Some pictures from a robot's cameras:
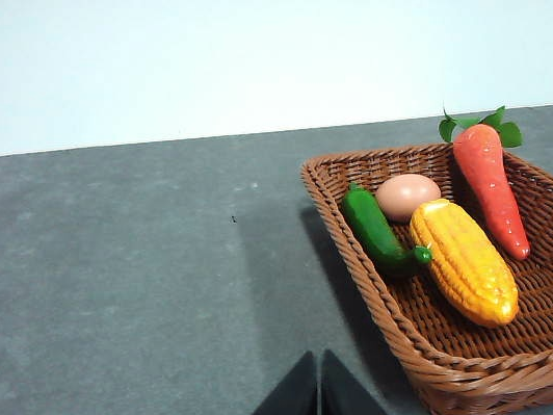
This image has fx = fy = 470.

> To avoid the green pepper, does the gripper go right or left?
left
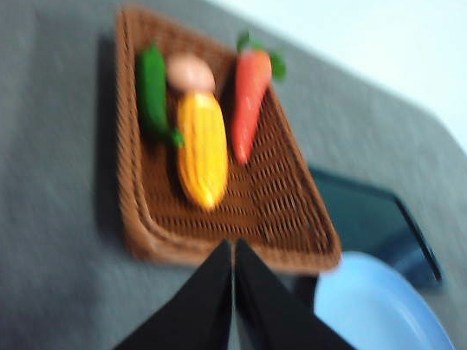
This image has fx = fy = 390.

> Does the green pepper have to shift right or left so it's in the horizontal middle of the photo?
right
